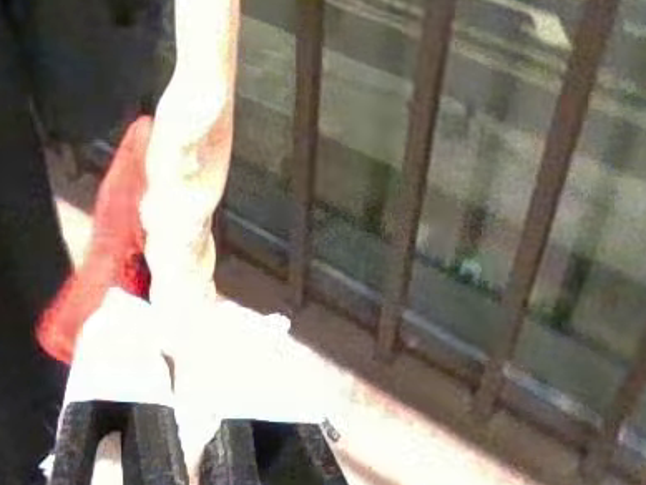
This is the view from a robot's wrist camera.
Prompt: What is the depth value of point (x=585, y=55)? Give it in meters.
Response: 0.904 meters

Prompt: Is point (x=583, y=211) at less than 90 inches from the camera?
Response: yes

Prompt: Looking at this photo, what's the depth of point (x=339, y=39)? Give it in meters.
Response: 1.084 meters

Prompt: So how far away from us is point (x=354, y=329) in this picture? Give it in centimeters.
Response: 132.2 centimeters

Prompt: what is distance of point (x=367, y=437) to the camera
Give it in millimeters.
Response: 1269 millimeters

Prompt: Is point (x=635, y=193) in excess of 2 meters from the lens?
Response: no

